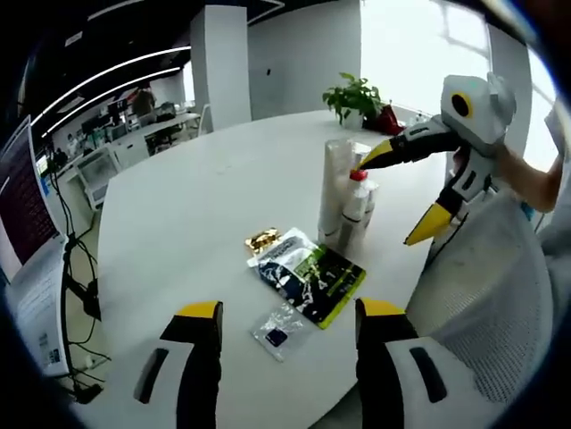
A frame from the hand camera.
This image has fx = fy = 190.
<question>Work out how far point column 360, row 120 is from the camera's viewpoint. I need it in inches. Say it as you would aloud.</question>
<answer>Thirty-eight inches</answer>
<question>what is distance of point column 153, row 99 to the camera
I need it in inches. Say it as you would aloud.</question>
<answer>One hundred six inches</answer>
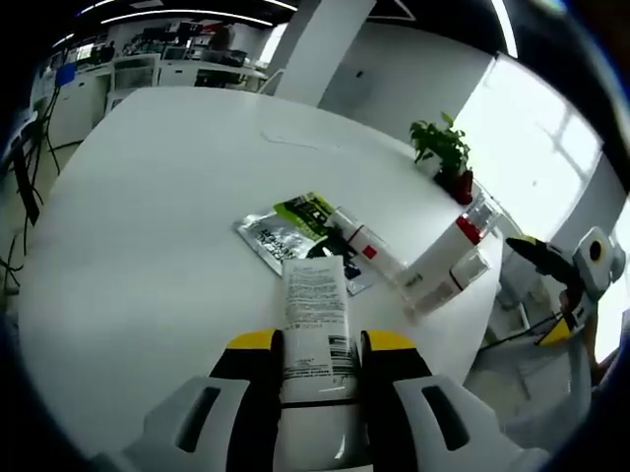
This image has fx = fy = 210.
<question>Work out how far point column 443, row 259 is from the camera's viewpoint. I need it in inches. Say it as you would aloud.</question>
<answer>Eight inches</answer>
<question>what is distance of point column 283, row 195 to the camera
I need it in inches. Say it as you would aloud.</question>
<answer>Twelve inches</answer>
